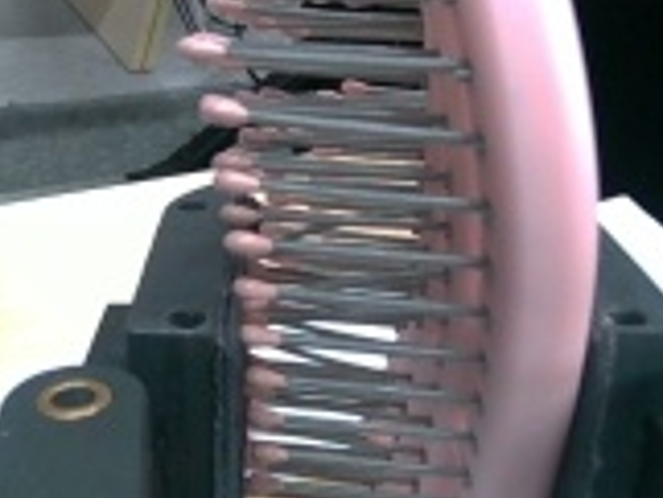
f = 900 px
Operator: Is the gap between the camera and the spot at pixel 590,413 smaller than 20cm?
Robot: Yes.
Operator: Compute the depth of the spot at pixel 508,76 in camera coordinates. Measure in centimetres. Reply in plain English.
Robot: 7.0cm, roughly.
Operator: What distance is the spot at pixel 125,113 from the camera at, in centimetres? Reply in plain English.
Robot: Looks like 152.4cm.
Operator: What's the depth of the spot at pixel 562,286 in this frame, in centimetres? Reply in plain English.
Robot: Somewhere near 7.5cm.
